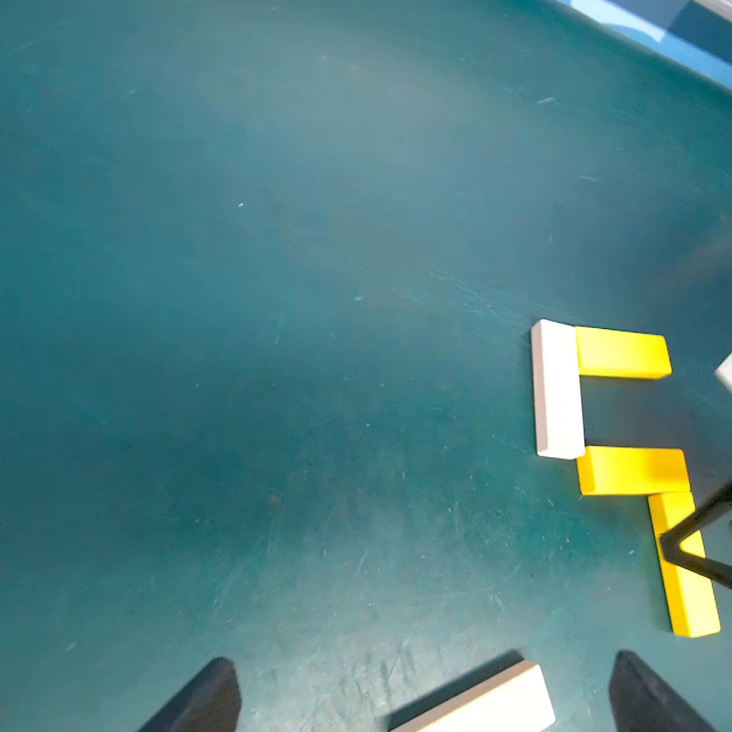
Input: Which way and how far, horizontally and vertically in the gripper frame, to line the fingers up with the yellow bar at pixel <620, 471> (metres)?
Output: 0.129 metres to the right, then 0.081 metres down.
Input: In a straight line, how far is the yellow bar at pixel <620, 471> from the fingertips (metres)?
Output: 0.229 metres.
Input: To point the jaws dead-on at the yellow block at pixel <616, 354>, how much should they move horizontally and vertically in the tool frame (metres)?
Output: 0.135 metres to the right, then 0.024 metres down.
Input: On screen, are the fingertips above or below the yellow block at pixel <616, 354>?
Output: Below.
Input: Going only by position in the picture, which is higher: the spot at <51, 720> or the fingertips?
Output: The fingertips.
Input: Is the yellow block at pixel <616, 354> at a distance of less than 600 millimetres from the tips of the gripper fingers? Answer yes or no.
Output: Yes.
